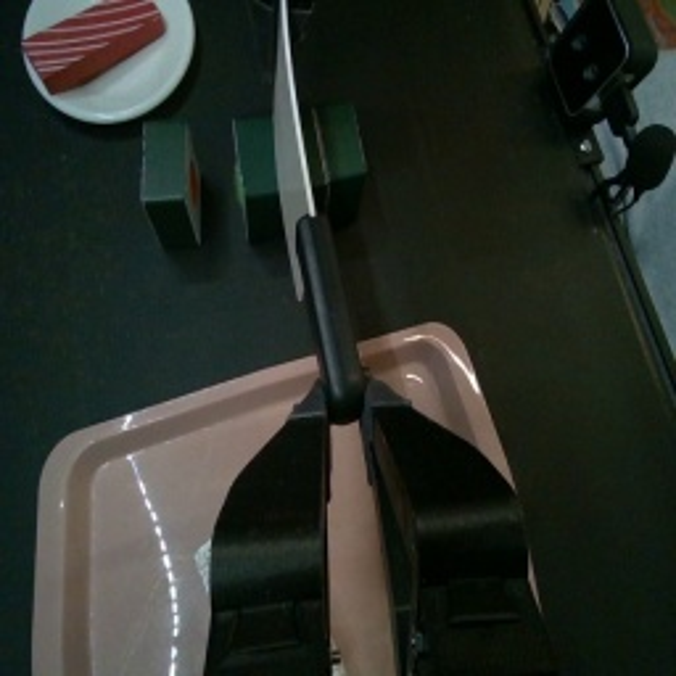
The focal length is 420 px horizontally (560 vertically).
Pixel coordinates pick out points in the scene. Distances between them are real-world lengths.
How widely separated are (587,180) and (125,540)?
0.31 meters

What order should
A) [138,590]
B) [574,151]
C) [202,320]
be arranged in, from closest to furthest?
1. [138,590]
2. [202,320]
3. [574,151]

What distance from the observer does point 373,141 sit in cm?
25.4

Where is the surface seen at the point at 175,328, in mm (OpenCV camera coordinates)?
(-87, -5, 219)

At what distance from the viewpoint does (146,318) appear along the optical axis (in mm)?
219

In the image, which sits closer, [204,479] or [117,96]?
[204,479]

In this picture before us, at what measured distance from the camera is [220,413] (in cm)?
20.7

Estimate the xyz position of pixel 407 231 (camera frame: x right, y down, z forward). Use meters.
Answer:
(0.040, -0.048, 0.244)

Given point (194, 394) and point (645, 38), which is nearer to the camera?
point (194, 394)

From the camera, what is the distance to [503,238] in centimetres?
24.9

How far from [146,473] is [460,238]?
19.6 cm

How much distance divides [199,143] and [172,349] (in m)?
0.10

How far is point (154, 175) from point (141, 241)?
3.9 centimetres

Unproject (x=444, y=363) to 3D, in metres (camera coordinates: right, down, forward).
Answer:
(0.056, 0.009, 0.220)

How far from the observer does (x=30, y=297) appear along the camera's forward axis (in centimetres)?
21.5

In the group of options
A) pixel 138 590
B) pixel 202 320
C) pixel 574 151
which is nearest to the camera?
pixel 138 590

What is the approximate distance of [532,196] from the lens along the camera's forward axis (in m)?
0.26

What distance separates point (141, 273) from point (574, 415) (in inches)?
9.74

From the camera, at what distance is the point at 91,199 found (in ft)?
0.75

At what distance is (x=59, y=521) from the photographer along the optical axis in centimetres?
18.4

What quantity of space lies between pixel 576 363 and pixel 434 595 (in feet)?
0.68

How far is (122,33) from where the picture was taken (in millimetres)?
246

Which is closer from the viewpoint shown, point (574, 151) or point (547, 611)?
point (547, 611)
